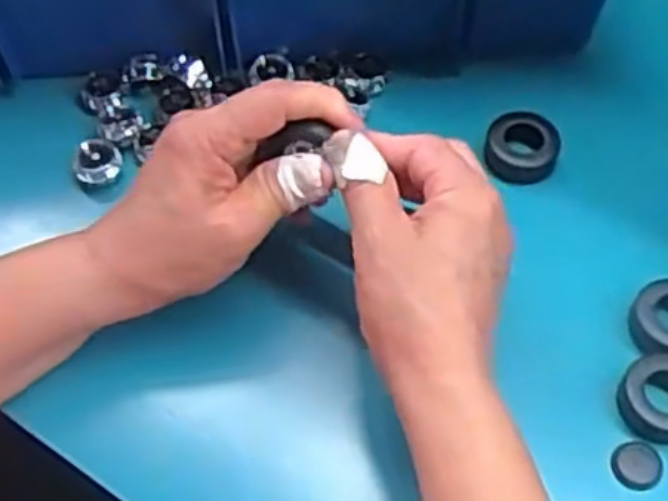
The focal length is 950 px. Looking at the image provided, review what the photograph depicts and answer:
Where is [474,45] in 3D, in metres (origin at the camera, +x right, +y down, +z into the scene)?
(0.080, -0.117, 0.541)

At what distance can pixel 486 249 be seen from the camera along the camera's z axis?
38.4 cm

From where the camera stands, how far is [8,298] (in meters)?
0.42

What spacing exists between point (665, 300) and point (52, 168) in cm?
36.4

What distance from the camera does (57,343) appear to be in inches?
17.09

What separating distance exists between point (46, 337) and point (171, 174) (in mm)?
95

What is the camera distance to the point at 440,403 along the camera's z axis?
0.36 meters

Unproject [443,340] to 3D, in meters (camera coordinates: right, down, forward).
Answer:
(0.042, 0.035, 0.367)

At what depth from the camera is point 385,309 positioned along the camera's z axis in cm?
37.7

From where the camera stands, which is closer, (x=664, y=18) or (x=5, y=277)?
(x=5, y=277)

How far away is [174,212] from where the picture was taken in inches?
16.22

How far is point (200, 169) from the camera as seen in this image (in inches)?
16.31

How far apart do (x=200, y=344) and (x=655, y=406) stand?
8.50 inches

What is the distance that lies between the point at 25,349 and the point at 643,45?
1.296 feet

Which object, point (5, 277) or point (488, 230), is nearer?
point (488, 230)

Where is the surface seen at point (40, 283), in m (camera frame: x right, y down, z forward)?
(-0.132, 0.015, 0.423)

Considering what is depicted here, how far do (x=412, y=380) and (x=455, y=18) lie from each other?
0.23 metres

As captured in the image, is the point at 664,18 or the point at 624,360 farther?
the point at 664,18

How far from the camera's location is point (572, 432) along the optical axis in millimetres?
438

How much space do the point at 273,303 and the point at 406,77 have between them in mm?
161

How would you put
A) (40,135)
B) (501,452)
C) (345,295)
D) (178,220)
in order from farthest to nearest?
(40,135) > (345,295) > (178,220) > (501,452)

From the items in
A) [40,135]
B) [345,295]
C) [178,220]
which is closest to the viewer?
[178,220]

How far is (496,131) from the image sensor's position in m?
0.51
